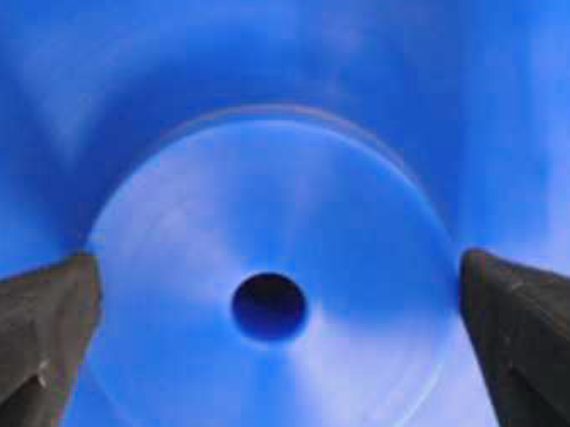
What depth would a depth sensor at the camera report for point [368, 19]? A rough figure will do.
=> The depth is 17 cm.
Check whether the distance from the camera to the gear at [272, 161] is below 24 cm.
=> Yes.
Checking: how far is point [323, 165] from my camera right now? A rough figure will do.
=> Depth: 16 cm.
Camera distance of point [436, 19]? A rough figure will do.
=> 17 cm.
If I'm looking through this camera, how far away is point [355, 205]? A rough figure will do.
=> Around 17 cm.
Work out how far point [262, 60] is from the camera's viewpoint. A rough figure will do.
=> That's 17 cm.
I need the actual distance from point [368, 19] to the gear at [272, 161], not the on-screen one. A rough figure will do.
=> approx 3 cm
